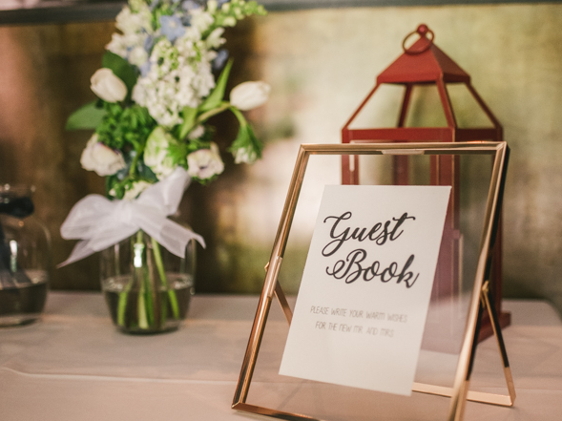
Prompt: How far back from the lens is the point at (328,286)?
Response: about 606 millimetres

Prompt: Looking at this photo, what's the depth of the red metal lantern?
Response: about 698 millimetres

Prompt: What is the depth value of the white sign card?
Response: about 590 millimetres

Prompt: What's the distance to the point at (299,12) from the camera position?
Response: about 947 millimetres

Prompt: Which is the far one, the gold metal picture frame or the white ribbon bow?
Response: the white ribbon bow

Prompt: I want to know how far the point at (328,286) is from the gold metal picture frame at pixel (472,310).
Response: about 125 millimetres

